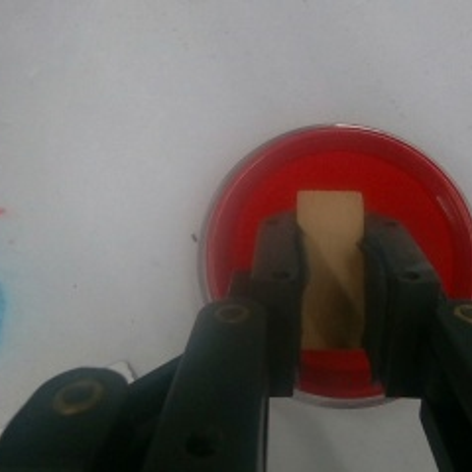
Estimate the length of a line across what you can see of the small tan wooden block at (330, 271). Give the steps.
Physical span ≈ 3.2 cm
Edge pixels: (330, 191), (330, 347)
Span in the image = 347 − 191 = 156 px
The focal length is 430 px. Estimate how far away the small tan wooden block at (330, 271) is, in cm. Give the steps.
Depth = focal length × physical span ÷ span in the image = 430 × 3.2 ÷ 156 = 8.8 cm
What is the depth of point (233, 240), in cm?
12.1
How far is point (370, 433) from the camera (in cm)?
12.1
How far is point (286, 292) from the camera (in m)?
0.072
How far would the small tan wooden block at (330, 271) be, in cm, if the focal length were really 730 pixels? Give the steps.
Depth = focal length × physical span ÷ span in the image = 730 × 3.2 ÷ 156 = 15.0 cm
